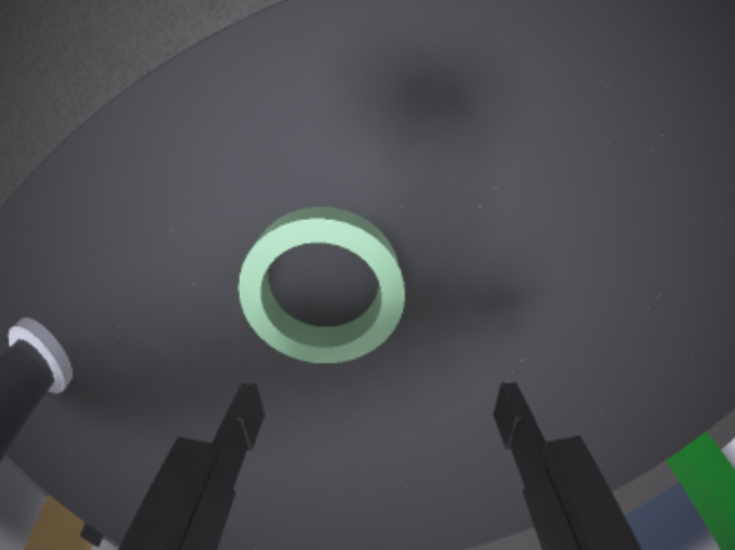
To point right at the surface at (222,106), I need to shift four inches to the left and five inches up.
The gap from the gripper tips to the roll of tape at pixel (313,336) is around four inches.
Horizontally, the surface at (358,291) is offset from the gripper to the left.
